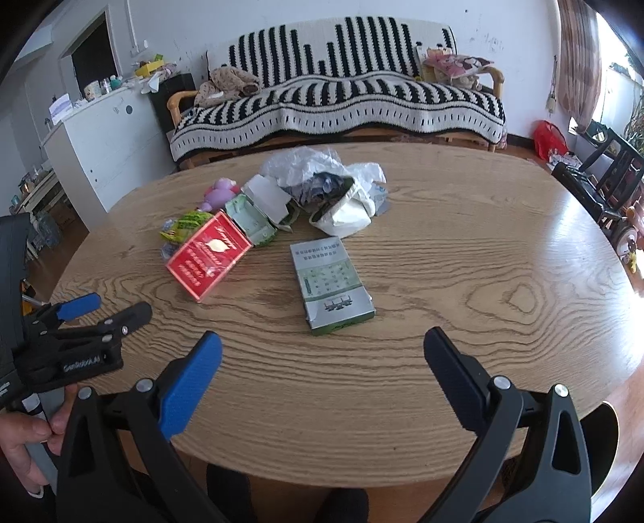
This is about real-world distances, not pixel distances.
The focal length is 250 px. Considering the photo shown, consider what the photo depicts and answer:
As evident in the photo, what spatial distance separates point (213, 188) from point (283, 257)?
0.183 meters

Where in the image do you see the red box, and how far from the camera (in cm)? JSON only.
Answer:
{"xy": [208, 254], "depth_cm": 23.7}

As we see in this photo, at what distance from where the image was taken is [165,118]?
127.0 centimetres

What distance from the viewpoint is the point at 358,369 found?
0.597 ft

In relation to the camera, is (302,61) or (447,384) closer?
(447,384)

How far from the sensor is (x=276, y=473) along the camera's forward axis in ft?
0.424

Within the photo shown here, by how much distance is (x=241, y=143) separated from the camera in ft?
3.235

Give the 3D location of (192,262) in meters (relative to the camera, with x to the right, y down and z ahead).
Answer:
(-0.133, 0.000, 0.227)

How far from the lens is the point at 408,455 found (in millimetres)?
129

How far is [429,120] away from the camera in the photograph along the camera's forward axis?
0.850 metres

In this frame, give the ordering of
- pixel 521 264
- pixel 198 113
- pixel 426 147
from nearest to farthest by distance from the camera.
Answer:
1. pixel 521 264
2. pixel 426 147
3. pixel 198 113

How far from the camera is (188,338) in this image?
216mm

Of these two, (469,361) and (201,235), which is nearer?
(469,361)

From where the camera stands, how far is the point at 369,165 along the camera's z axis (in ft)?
0.896

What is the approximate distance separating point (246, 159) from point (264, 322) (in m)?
0.404

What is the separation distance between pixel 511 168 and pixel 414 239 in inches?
13.46

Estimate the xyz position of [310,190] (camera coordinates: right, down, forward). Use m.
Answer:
(-0.014, -0.082, 0.269)

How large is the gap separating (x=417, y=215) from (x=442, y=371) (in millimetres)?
249
